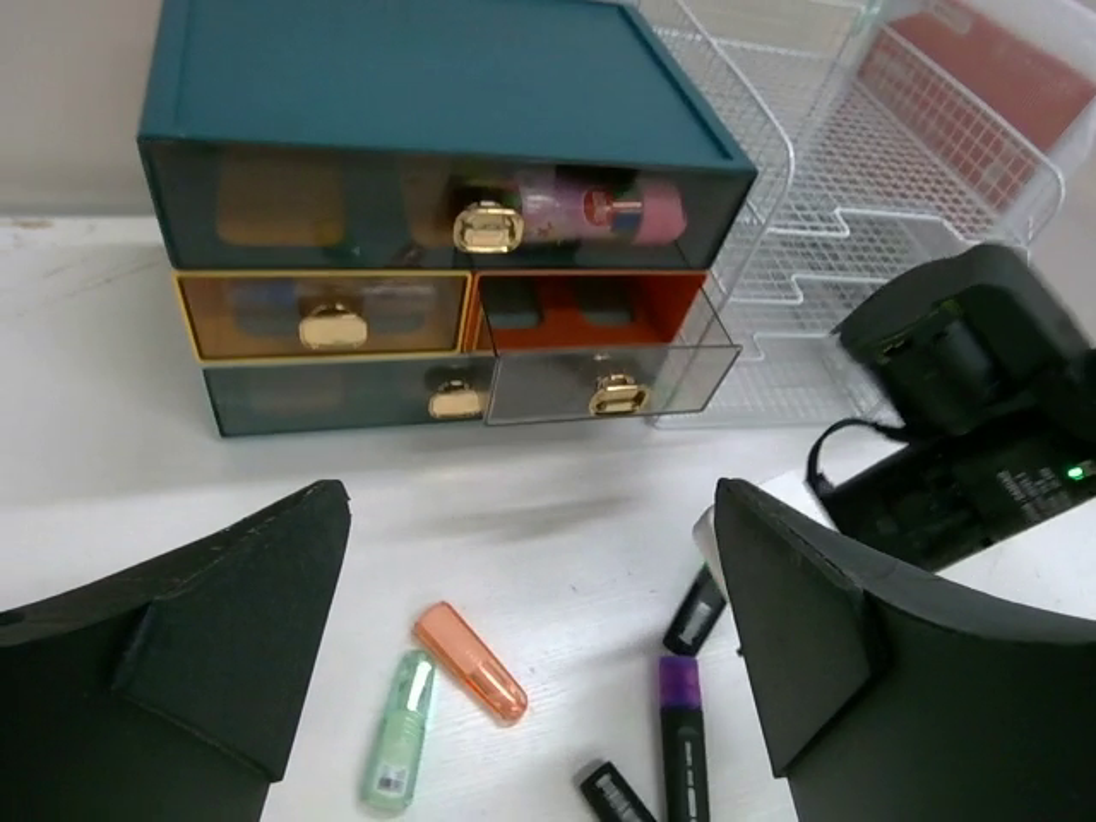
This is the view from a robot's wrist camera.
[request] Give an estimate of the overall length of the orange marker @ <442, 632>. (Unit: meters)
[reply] 0.084 meters
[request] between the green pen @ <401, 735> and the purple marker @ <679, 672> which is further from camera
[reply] the purple marker
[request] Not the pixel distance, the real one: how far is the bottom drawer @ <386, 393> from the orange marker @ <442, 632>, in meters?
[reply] 0.168 meters
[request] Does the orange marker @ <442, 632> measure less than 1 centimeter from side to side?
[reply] nope
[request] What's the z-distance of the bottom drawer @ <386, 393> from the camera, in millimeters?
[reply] 468 millimeters
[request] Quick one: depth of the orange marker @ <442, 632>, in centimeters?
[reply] 40.6 centimeters
